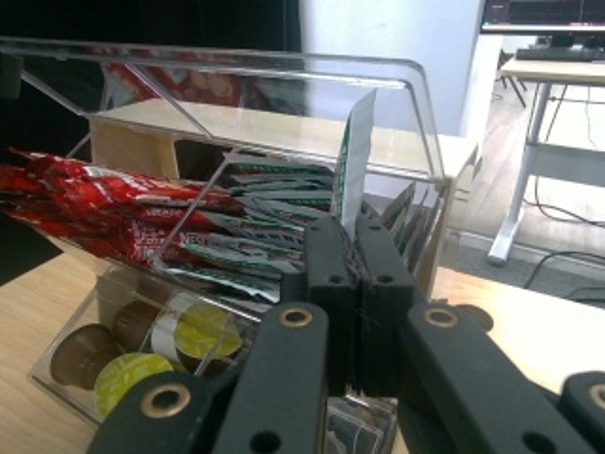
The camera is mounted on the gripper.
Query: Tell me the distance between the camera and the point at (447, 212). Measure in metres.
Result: 0.191 m
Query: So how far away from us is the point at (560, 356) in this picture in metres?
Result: 0.413 m
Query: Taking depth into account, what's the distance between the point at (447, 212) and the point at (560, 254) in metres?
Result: 1.761 m
